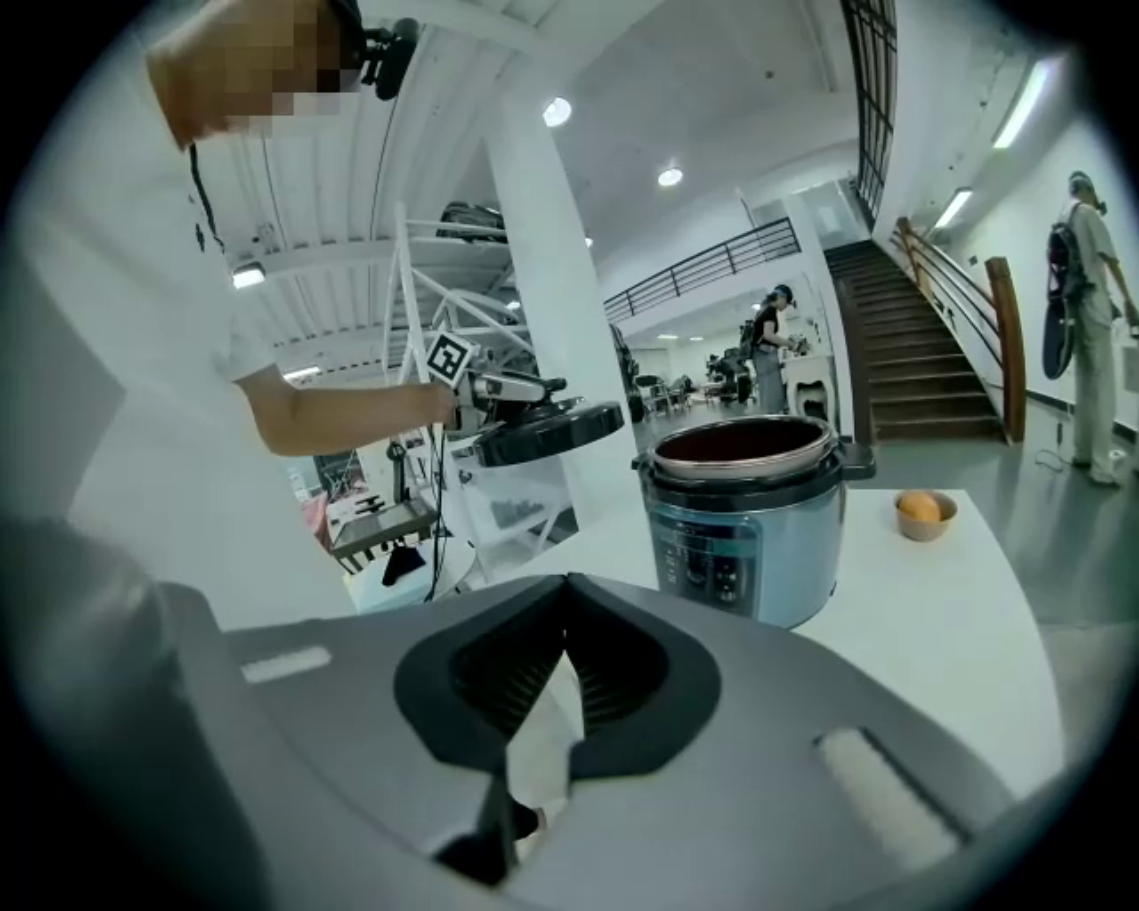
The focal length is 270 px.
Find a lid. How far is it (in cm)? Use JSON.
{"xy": [533, 429], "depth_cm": 32.6}
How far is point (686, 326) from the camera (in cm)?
635.2
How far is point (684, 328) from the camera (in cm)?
640.6
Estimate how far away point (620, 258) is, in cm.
636.0
